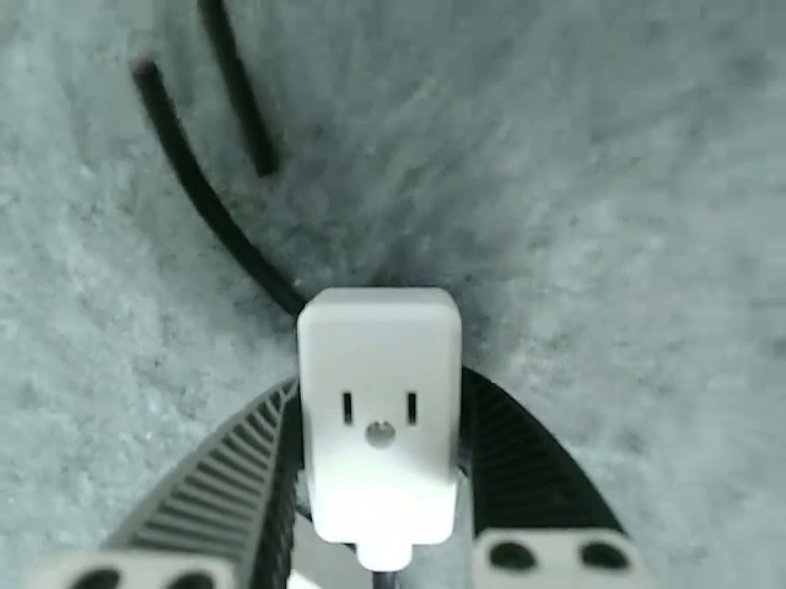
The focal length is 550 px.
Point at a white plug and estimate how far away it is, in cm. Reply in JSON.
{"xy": [381, 349], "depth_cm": 10.7}
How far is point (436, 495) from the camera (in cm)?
11.5
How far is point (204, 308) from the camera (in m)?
0.144
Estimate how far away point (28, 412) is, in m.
0.169
